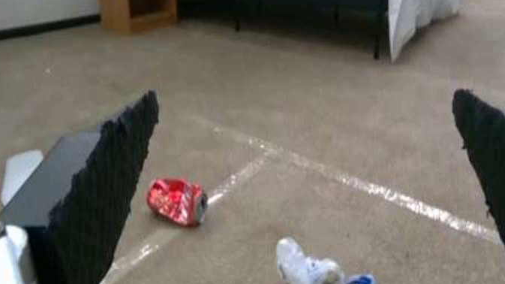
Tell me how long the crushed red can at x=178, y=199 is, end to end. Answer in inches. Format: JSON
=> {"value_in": 5.6}
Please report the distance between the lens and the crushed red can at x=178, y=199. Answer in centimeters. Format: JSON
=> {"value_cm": 82.3}
